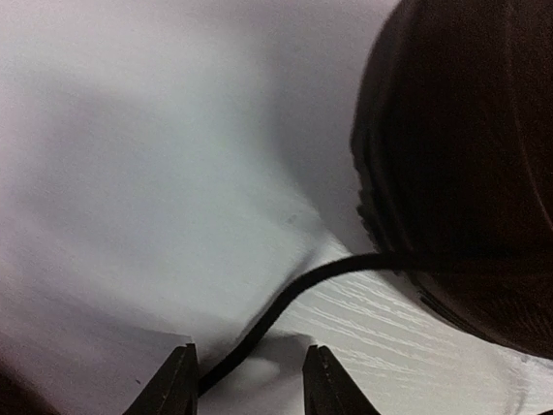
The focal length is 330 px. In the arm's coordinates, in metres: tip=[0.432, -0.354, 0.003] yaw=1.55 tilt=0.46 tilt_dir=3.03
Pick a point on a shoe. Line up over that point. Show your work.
Shoe: at (467, 159)
Spot straight below the gripper: (257, 359)
Offset right in the picture: about 0.030 m
Offset up in the picture: about 0.056 m
Picture right, in the arm's axes = (cos(yaw), sin(yaw)) = (cos(1.55), sin(1.55)) = (0.021, 1.000)
Picture up, in the arm's axes = (-sin(yaw), cos(yaw)) = (-1.000, 0.021)
Move = offset right * picture right + offset up * picture up = 0.030 * (0.021, 1.000) + 0.056 * (-1.000, 0.021) = (-0.055, 0.031) m
Goal = tip + move = (0.432, -0.354) + (-0.055, 0.031) = (0.377, -0.323) m
Distance to move = sqrt((-0.055)^2 + 0.031^2) = 0.063 m
Lined up already (within 0.02 m)? 0.063 >= 0.02, so no
